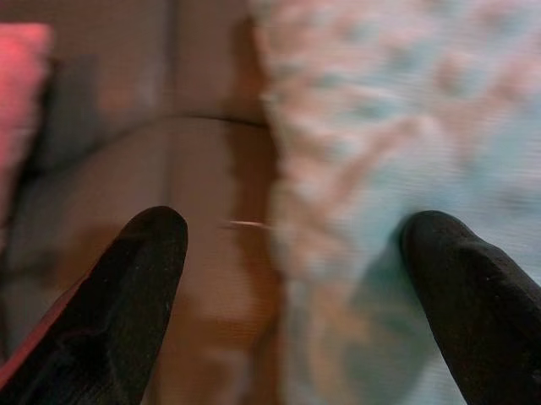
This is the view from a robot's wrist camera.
What distance separates the spot at pixel column 385, row 308 from the camera?
A) 0.02 m B) 0.10 m C) 0.05 m D) 0.21 m
Answer: B) 0.10 m
Estimate depth: the spot at pixel column 316, row 175.
A) 0.08 m B) 0.12 m
Answer: B) 0.12 m
how far away is the spot at pixel column 487, row 131 from the camera in this shot
A) 0.20 m B) 0.42 m C) 0.09 m D) 0.89 m
Answer: C) 0.09 m
Work out how far the spot at pixel column 330, row 240 is from the camera's viewpoint.
A) 0.05 m B) 0.03 m C) 0.10 m D) 0.07 m
Answer: C) 0.10 m
need distance the spot at pixel column 330, row 240 to the spot at pixel column 316, row 168
A) 0.04 m B) 0.03 m
Answer: B) 0.03 m
Do you think the spot at pixel column 130, row 226 or the spot at pixel column 316, row 168 is closer to the camera?
A) the spot at pixel column 130, row 226 B) the spot at pixel column 316, row 168
Answer: A) the spot at pixel column 130, row 226
Give the depth of the spot at pixel column 373, row 34 relative to the camera.
A) 0.25 m B) 0.12 m
Answer: B) 0.12 m
